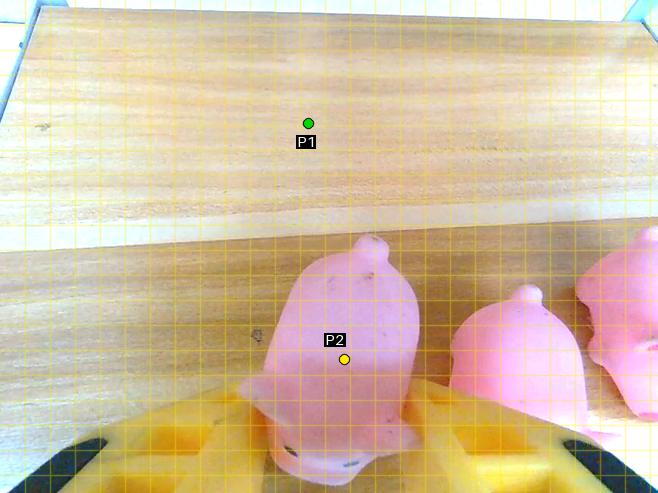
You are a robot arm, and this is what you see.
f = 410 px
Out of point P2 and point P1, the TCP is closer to point P2.
